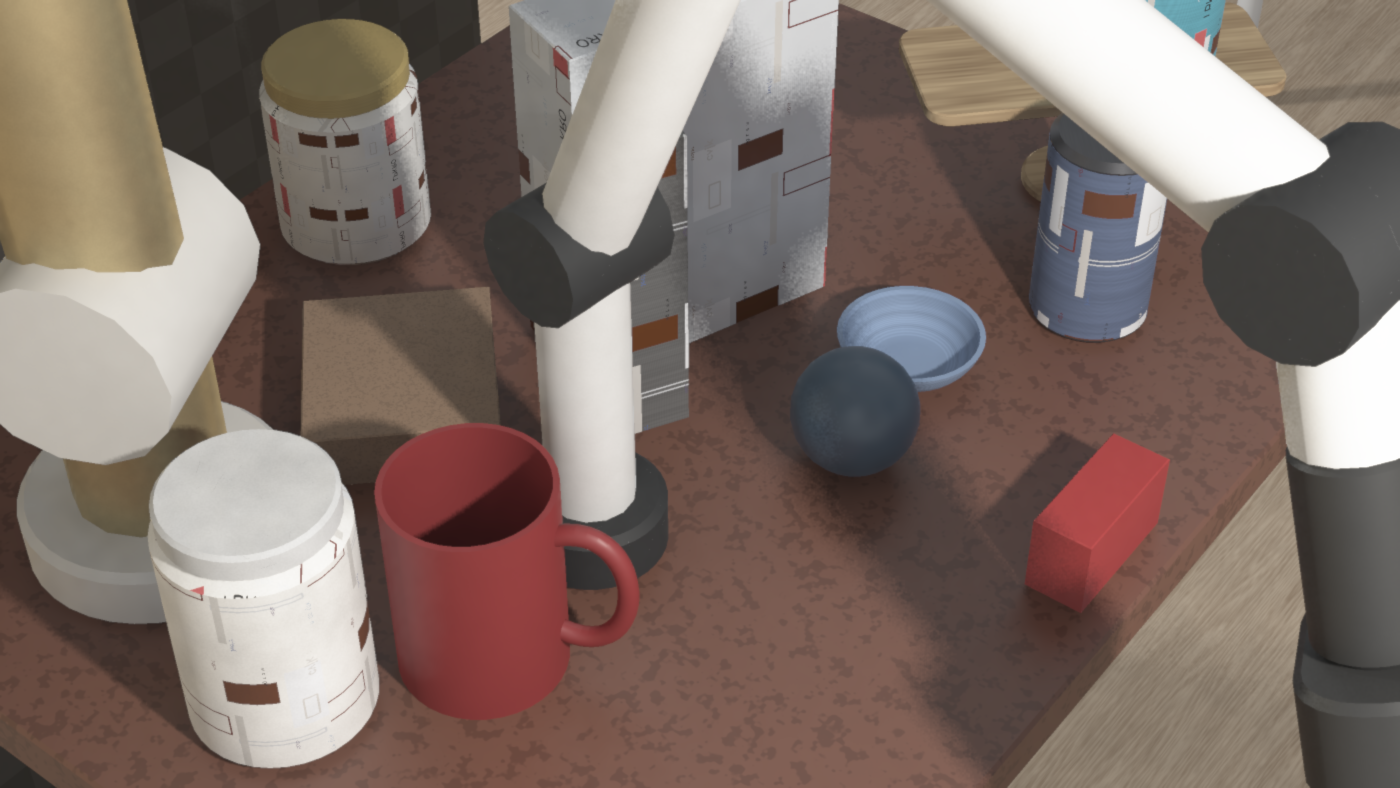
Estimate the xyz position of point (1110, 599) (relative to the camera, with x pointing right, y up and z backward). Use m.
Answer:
(0.200, -0.100, -1.077)

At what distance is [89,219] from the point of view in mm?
937

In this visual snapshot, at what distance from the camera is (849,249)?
1.282 meters

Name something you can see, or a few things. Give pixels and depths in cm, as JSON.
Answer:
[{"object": "ball", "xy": [855, 411], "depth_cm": 109.6}, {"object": "can", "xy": [1093, 240], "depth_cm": 116.9}]

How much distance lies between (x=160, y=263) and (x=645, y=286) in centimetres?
24.7

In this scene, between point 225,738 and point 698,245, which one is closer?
point 225,738

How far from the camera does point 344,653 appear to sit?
0.972 metres

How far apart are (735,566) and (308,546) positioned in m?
0.251

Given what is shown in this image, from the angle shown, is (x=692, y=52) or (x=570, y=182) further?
(x=570, y=182)

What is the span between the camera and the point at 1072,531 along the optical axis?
1048 millimetres

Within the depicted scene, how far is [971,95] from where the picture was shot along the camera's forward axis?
1242 millimetres

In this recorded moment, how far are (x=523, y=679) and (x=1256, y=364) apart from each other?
456 millimetres

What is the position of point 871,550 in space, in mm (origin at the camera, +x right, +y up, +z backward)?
(86, -78, -1102)

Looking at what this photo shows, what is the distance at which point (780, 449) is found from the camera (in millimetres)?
1157

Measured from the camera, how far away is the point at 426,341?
1.171 metres

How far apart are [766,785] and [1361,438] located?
373mm

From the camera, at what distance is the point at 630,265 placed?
3.177ft

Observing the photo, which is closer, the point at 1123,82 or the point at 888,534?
the point at 1123,82
